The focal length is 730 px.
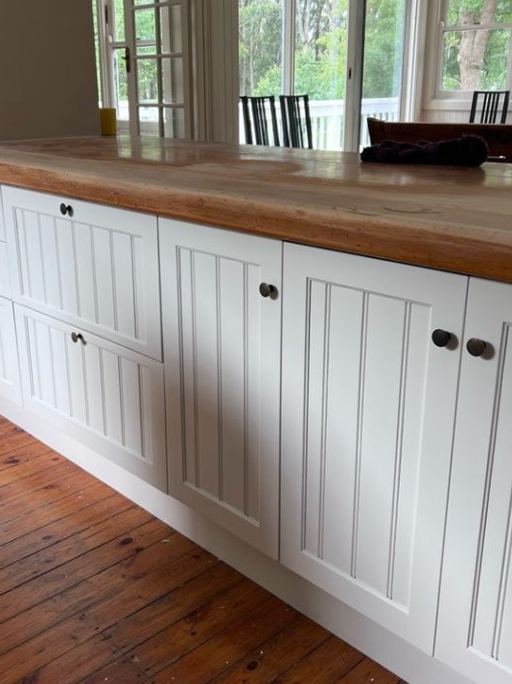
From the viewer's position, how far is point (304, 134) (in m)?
5.70

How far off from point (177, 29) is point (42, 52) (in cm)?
202

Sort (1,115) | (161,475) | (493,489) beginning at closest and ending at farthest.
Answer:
(493,489), (161,475), (1,115)

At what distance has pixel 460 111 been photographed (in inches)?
272

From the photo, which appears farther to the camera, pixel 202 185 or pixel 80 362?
pixel 80 362

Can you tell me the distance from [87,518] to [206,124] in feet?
10.1

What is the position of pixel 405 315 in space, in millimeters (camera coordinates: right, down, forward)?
(220, -40, 1080)

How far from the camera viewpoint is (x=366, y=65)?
256 inches

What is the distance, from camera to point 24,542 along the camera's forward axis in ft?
6.01

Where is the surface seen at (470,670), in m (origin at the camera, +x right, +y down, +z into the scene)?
(0.33, 0.51, 1.14)

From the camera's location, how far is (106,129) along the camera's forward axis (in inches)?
110

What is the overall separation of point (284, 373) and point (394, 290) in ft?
1.00

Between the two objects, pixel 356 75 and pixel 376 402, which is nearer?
pixel 376 402

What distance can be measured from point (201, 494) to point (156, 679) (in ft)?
1.24

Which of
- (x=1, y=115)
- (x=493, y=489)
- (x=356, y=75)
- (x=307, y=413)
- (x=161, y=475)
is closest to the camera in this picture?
(x=493, y=489)

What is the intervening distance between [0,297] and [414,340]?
4.82 feet

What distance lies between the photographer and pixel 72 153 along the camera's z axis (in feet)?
6.64

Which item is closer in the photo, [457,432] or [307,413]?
[457,432]

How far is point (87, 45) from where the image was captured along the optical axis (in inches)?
102

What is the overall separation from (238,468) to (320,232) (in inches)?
22.1

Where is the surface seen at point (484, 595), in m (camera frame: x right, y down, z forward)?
(0.34, 0.37, 1.09)

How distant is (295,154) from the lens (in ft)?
6.54

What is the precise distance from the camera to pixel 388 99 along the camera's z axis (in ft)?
22.5
